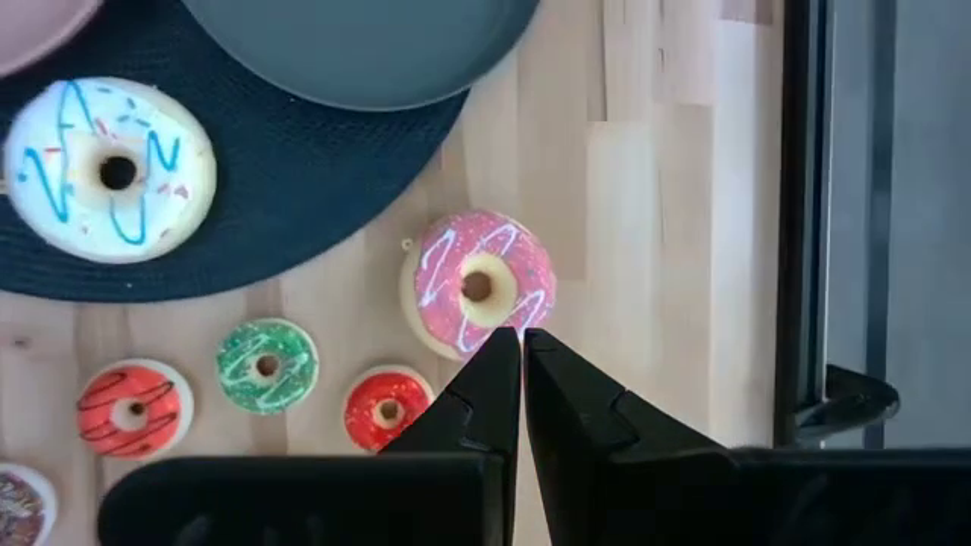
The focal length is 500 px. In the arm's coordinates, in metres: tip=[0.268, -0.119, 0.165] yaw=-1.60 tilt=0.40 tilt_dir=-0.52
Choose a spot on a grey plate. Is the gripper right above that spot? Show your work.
Grey plate: at (358, 53)
Spot straight below the gripper: (448, 306)
Offset right in the image ≈ -0.046 m
Offset up in the image ≈ 0.133 m
Image right, in the arm's axes = (cos(yaw), sin(yaw)) = (cos(-1.60), sin(-1.60)) = (-0.029, -1.000)
Image up, in the arm's axes = (-sin(yaw), cos(yaw)) = (1.000, -0.029)
Move = offset right × image right + offset up × image up = -0.046 × (-0.029, -1.000) + 0.133 × (1.000, -0.029) = (0.134, 0.042) m
Goal = tip + move = (0.268, -0.119) + (0.134, 0.042) = (0.402, -0.077) m
Length of the move = √(0.134² + 0.042²) = 0.140 m
Lined up (within 0.02 m)? 0.140 ≥ 0.02, so no
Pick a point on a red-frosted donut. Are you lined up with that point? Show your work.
Red-frosted donut: at (389, 399)
Spot straight below the gripper: (448, 306)
Offset right in the image ≈ -0.030 m
Offset up in the image ≈ -0.051 m
Image right, in the arm's axes = (cos(yaw), sin(yaw)) = (cos(-1.60), sin(-1.60)) = (-0.029, -1.000)
Image up, in the arm's axes = (-sin(yaw), cos(yaw)) = (1.000, -0.029)
Move = offset right × image right + offset up × image up = -0.030 × (-0.029, -1.000) + (-0.051) × (1.000, -0.029) = (-0.050, 0.031) m
Goal = tip + move = (0.268, -0.119) + (-0.050, 0.031) = (0.218, -0.088) m
Length of the move = √((-0.050)² + 0.031²) = 0.059 m
Lined up (within 0.02 m)? 0.059 ≥ 0.02, so no
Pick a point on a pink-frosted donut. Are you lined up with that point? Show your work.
Pink-frosted donut: at (477, 272)
Spot straight below the gripper: (448, 306)
Offset right in the image ≈ 0.017 m
Offset up in the image ≈ 0.018 m
Image right, in the arm's axes = (cos(yaw), sin(yaw)) = (cos(-1.60), sin(-1.60)) = (-0.029, -1.000)
Image up, in the arm's axes = (-sin(yaw), cos(yaw)) = (1.000, -0.029)
Move = offset right × image right + offset up × image up = 0.017 × (-0.029, -1.000) + 0.018 × (1.000, -0.029) = (0.018, -0.018) m
Goal = tip + move = (0.268, -0.119) + (0.018, -0.018) = (0.286, -0.137) m
Length of the move = √(0.018² + (-0.018)²) = 0.025 m
Lined up (within 0.02 m)? 0.025 ≥ 0.02, so no
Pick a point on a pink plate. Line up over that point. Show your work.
Pink plate: at (35, 40)
Spot straight below the gripper: (448, 306)
Offset right in the image ≈ -0.189 m
Offset up in the image ≈ 0.123 m
Image right, in the arm's axes = (cos(yaw), sin(yaw)) = (cos(-1.60), sin(-1.60)) = (-0.029, -1.000)
Image up, in the arm's axes = (-sin(yaw), cos(yaw)) = (1.000, -0.029)
Move = offset right × image right + offset up × image up = -0.189 × (-0.029, -1.000) + 0.123 × (1.000, -0.029) = (0.128, 0.185) m
Goal = tip + move = (0.268, -0.119) + (0.128, 0.185) = (0.396, 0.066) m
Length of the move = √(0.128² + 0.185²) = 0.225 m
Lined up before the move (within 0.02 m)? 0.225 ≥ 0.02, so no
